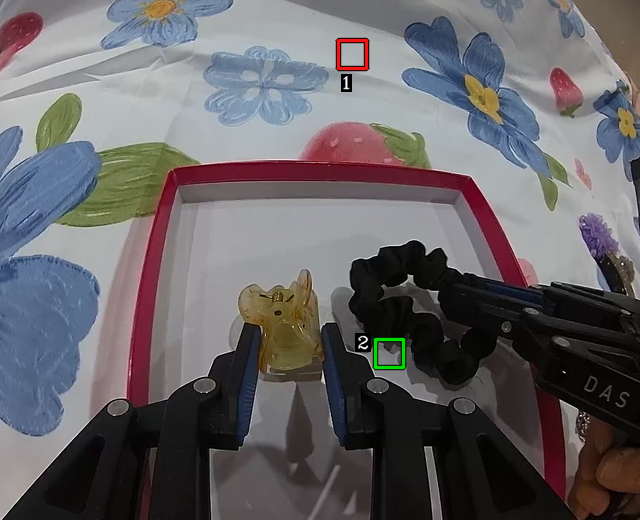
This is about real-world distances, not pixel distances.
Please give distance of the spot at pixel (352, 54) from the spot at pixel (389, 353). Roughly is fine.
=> About 30 cm
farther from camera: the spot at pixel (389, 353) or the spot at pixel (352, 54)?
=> The spot at pixel (352, 54)
